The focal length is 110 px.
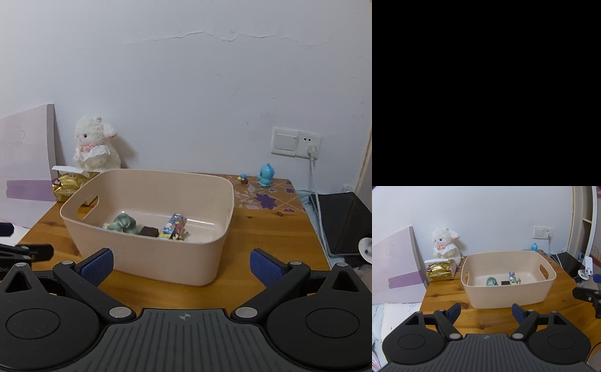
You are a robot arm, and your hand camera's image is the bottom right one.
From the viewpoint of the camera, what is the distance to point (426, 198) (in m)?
0.409

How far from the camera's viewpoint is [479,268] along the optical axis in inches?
18.12

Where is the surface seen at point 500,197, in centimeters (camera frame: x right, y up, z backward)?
(7.8, 46.6, -47.8)

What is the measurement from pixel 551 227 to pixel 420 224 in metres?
0.892

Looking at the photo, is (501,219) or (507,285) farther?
(501,219)

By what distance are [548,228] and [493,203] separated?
1.396ft

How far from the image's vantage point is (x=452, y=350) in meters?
0.046

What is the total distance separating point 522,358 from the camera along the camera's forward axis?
0.040 m

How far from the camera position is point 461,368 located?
1.37 inches

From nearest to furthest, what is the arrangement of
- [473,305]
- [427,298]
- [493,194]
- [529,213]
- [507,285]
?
[507,285], [473,305], [427,298], [493,194], [529,213]

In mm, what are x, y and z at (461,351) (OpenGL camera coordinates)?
(-13, -38, -46)

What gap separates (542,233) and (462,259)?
23.13 inches

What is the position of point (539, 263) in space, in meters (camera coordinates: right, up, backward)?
(0.216, 0.064, -0.401)

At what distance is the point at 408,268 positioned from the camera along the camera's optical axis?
1.835 feet

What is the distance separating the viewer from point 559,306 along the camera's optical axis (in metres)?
0.322

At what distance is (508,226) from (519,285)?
48.1cm

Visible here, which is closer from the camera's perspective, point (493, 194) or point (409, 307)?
point (493, 194)

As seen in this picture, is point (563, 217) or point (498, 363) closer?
point (498, 363)

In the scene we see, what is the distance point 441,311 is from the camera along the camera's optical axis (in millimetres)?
97

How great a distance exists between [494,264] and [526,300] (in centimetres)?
21.1

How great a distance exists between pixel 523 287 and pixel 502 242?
468mm

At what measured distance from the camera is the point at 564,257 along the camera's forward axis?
2.206 feet

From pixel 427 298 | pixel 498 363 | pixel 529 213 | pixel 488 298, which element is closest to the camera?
pixel 498 363
